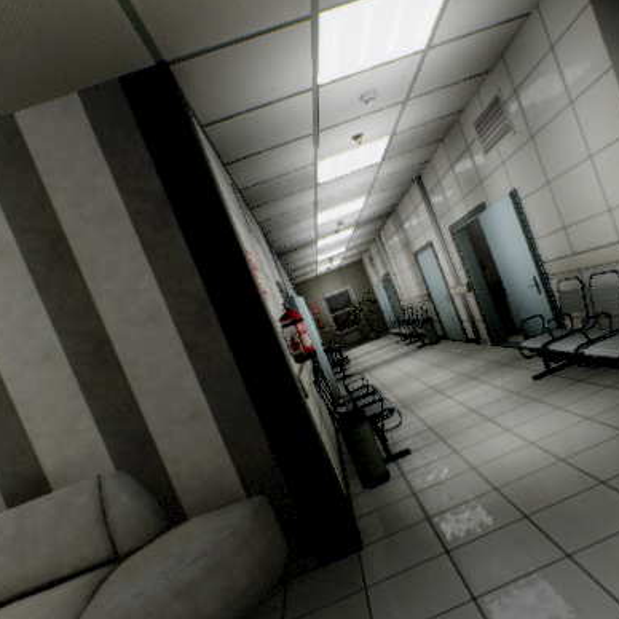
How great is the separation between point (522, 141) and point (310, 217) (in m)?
4.69

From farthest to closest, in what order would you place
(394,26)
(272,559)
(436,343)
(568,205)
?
(436,343) > (568,205) > (394,26) > (272,559)

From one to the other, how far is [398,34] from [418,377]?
5.67 metres

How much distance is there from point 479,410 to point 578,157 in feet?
8.59

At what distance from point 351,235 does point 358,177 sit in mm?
5780

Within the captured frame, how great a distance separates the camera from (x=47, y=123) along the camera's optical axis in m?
3.38

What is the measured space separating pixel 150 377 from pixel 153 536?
0.96 metres

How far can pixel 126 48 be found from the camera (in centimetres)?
310

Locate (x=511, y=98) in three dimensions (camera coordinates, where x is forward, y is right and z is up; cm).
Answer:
(517, 211, 217)

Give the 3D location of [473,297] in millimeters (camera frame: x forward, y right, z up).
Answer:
(8706, 2918, 198)

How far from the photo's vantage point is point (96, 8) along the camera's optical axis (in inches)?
108

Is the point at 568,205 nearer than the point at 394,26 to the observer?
No

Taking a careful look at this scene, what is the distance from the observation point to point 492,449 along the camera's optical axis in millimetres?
3957

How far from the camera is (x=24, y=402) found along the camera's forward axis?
333 cm

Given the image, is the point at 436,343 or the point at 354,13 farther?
the point at 436,343

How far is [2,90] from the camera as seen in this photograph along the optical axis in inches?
123

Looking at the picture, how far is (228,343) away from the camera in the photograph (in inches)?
129

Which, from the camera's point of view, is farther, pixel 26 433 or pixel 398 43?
pixel 398 43

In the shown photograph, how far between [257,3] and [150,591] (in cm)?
320

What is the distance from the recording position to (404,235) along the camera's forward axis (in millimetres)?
12116

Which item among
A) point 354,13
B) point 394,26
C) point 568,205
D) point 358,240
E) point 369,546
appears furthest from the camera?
point 358,240

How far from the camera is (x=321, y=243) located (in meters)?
12.9

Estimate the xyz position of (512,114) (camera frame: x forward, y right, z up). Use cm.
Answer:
(525, 216, 204)
